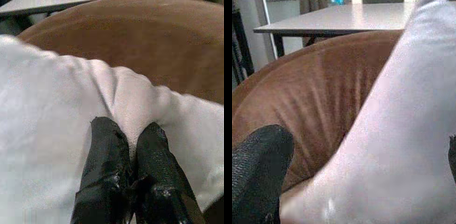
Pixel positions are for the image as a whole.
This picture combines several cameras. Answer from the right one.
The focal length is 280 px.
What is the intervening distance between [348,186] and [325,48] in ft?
1.561

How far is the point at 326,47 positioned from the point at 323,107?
0.174 metres

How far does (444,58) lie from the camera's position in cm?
35.4

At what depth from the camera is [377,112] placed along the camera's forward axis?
38.8 cm

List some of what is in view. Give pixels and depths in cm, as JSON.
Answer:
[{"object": "pillow", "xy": [428, 135], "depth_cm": 36.1}]

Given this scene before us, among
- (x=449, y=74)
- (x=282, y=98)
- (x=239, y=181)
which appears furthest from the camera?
(x=282, y=98)

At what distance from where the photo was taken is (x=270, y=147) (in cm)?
7.9

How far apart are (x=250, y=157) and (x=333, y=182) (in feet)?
1.149

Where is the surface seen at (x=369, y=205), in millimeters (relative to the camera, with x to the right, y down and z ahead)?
(35, 132, 383)

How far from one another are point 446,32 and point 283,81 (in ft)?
1.530

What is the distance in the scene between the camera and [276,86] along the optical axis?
2.338ft

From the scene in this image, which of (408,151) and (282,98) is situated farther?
(282,98)

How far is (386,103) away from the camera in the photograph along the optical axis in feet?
1.253

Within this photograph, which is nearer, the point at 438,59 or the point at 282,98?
the point at 438,59

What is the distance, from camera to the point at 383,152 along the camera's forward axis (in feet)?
1.232

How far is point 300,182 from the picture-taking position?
75.1 centimetres

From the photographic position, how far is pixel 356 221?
396 mm

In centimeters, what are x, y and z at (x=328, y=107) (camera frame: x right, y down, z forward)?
(-4.1, -1.2, 73.9)
